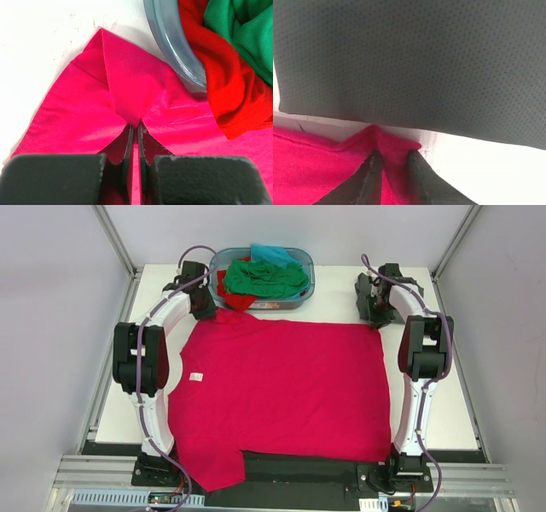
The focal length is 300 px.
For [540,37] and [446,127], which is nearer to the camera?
[540,37]

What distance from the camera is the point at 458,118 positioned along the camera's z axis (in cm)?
10.8

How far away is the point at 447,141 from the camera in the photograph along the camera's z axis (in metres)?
0.150

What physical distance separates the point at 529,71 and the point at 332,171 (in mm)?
102

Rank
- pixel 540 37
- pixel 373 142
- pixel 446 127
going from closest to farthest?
pixel 540 37, pixel 446 127, pixel 373 142

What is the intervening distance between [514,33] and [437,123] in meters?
0.041

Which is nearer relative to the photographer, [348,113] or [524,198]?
[348,113]

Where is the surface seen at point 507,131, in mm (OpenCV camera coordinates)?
(36, 11, 110)

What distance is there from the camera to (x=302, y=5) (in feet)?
0.281

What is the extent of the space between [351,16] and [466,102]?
47 mm

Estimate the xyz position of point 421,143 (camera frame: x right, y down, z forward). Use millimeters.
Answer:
(6, 21, 149)

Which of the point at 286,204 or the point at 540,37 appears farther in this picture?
the point at 286,204

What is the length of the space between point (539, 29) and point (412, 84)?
4.2 cm

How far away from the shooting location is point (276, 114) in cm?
13.6

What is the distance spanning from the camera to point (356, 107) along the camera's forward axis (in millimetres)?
111

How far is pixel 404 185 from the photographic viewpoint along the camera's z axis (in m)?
0.151

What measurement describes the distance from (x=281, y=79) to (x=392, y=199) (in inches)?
3.44

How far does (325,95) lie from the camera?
0.107 meters

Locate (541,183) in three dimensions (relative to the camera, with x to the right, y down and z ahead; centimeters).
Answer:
(7.5, 4.6, 16.8)

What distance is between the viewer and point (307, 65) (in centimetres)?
9.9

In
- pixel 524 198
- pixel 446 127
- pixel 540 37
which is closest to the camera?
pixel 540 37

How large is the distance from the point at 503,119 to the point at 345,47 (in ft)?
0.194

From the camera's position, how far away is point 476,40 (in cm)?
9.0
